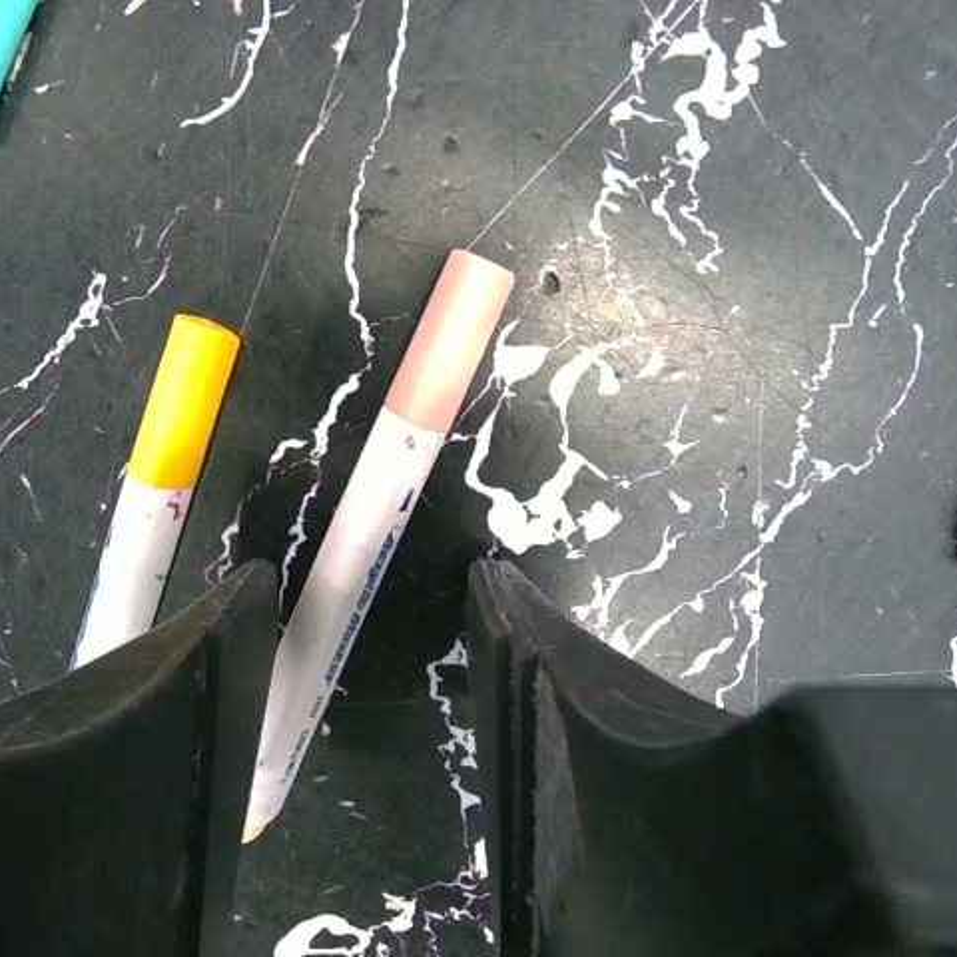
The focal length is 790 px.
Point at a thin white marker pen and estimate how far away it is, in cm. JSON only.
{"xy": [473, 290], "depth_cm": 13.3}
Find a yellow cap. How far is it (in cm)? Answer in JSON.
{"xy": [184, 403], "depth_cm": 13.9}
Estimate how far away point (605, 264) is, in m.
0.14
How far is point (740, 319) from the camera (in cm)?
14.0
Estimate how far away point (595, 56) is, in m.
0.13
